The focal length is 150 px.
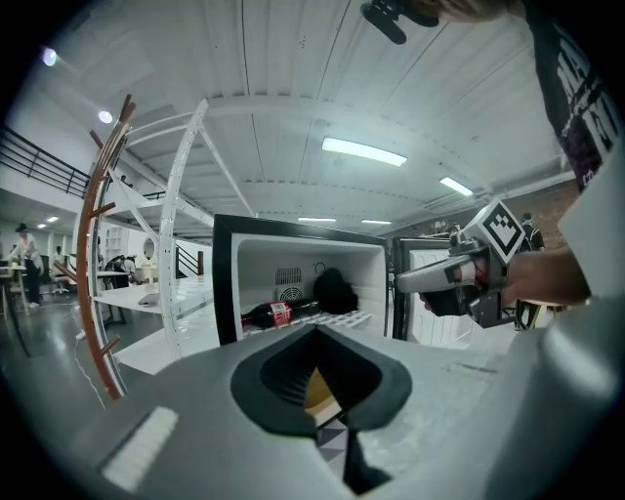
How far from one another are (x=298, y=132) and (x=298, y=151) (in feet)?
1.364

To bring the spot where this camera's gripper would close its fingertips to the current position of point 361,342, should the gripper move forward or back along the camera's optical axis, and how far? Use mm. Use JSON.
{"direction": "back", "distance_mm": 40}

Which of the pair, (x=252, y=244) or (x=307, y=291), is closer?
(x=252, y=244)

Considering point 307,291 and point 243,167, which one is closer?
point 307,291

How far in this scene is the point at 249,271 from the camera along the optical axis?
0.364 meters

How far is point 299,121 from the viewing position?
4.949 ft

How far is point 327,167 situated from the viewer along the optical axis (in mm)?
2546

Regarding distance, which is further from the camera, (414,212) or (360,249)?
(414,212)

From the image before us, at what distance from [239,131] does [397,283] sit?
244.5 cm

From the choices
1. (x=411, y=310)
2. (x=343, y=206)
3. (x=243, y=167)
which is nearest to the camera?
(x=411, y=310)

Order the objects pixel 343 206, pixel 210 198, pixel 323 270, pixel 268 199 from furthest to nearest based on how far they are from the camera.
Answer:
1. pixel 343 206
2. pixel 268 199
3. pixel 210 198
4. pixel 323 270

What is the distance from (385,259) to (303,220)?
4.464 metres

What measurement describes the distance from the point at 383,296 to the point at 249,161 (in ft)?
9.393

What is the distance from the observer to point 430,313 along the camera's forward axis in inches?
14.70

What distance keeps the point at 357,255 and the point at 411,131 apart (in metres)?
2.279

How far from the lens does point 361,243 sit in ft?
1.082

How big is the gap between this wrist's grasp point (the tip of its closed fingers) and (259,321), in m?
0.263

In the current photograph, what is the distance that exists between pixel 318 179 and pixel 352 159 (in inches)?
34.72

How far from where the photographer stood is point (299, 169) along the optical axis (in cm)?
260.8

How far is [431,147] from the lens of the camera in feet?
5.489

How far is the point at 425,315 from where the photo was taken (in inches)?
14.48

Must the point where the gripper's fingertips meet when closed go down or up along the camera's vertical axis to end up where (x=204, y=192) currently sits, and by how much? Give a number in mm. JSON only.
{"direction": "up", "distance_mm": 622}

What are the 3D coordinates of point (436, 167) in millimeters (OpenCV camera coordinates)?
(2344, -1592, 2110)

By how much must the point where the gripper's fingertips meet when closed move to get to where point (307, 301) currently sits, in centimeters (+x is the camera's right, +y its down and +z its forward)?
(-2.6, 9.1, 29.3)

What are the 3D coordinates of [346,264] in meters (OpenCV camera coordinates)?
(0.111, 0.047, 0.490)

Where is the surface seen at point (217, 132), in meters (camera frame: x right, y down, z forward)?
(-1.293, -1.592, 1.449)

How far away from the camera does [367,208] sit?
4.379 meters
